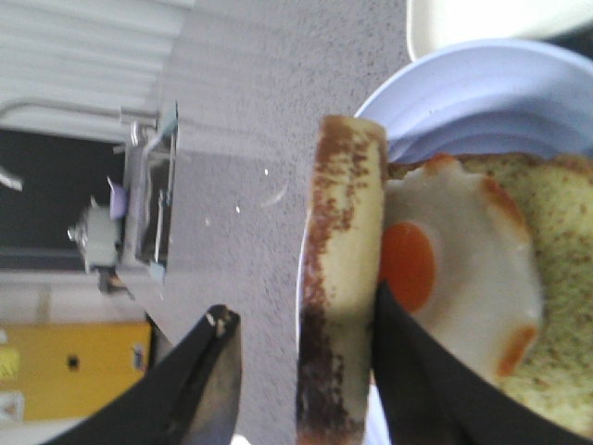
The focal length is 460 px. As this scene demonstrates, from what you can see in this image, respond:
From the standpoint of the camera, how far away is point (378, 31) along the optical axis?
0.946ft

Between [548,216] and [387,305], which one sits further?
[548,216]

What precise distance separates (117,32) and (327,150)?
104.8 cm

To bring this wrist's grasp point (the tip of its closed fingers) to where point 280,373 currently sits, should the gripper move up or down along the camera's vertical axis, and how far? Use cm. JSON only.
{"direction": "down", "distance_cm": 10.0}

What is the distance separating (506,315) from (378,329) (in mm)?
70

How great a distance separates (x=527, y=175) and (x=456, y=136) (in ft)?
0.226

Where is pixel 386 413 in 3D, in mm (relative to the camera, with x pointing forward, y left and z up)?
(97, -20, -43)

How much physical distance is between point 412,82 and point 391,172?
1.67 inches

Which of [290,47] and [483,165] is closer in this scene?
[483,165]

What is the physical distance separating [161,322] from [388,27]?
0.761 m

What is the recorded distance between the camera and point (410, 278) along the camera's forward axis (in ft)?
0.628

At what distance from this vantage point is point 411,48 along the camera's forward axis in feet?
0.772

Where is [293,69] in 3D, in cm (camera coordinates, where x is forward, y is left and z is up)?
(40.5, 0.0, 12.6)

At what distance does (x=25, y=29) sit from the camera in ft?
3.292

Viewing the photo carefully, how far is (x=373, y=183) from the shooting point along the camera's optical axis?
0.113 meters

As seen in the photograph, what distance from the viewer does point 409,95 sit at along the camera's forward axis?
21.7 cm

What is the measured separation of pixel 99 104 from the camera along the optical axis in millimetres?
1526

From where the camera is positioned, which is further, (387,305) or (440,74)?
(440,74)

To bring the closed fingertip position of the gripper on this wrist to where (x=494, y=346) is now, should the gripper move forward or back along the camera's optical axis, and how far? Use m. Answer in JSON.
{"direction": "forward", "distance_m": 0.038}

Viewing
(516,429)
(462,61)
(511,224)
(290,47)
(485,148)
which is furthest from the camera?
(290,47)

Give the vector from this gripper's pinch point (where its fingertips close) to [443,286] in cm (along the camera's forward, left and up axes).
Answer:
(6.0, -5.5, 0.3)

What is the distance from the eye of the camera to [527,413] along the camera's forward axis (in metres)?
0.067

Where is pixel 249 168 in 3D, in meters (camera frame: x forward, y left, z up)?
(0.488, 0.047, 0.047)

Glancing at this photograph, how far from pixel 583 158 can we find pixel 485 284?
0.165 feet

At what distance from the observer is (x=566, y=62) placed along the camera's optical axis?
0.138m

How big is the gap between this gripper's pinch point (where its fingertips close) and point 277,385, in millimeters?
285

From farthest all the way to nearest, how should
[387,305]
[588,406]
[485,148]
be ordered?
1. [485,148]
2. [588,406]
3. [387,305]
